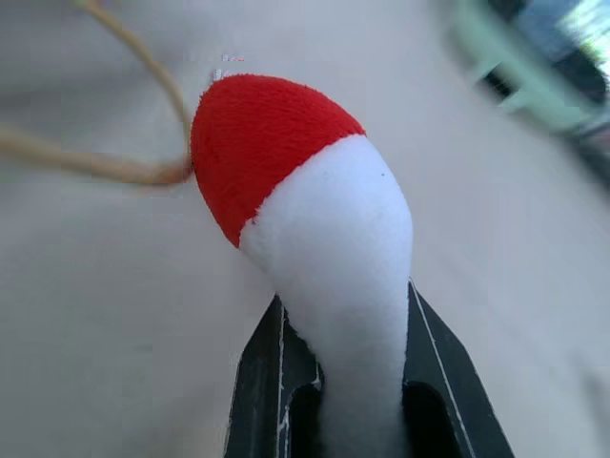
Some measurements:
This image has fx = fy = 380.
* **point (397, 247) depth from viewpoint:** 0.063 m
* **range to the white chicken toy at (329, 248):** 0.060 m
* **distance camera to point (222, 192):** 0.070 m
